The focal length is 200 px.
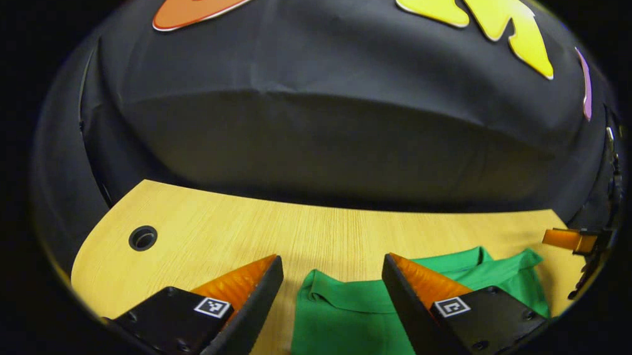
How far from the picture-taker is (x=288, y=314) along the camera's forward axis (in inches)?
5.88

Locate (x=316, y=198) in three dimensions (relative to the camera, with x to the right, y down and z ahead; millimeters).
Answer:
(1, 38, 317)

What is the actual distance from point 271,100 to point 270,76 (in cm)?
3.6

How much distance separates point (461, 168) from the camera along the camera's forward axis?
24.6 centimetres

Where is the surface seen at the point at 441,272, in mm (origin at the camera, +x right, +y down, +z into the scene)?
(147, 132, 181)

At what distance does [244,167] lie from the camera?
0.969 ft

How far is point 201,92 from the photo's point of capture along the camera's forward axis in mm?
229

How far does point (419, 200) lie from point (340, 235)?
15.1cm

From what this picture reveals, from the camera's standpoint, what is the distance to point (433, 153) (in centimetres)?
24.0

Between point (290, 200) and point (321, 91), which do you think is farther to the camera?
point (290, 200)

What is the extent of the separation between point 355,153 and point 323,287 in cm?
18.9

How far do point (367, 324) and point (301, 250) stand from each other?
4.88 inches

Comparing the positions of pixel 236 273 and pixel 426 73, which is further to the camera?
pixel 426 73

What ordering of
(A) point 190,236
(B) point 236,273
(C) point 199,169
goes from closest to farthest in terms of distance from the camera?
(B) point 236,273 < (A) point 190,236 < (C) point 199,169

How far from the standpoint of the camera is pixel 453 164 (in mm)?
244

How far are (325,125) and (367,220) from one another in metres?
0.159

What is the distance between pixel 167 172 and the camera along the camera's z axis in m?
0.319

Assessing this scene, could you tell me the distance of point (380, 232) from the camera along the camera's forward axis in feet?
0.827

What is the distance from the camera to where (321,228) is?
0.256m

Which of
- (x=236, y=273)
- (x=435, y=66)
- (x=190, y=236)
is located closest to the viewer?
(x=236, y=273)

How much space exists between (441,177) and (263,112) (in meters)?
0.276

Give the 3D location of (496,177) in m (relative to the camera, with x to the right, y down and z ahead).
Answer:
(0.308, -0.001, 0.241)
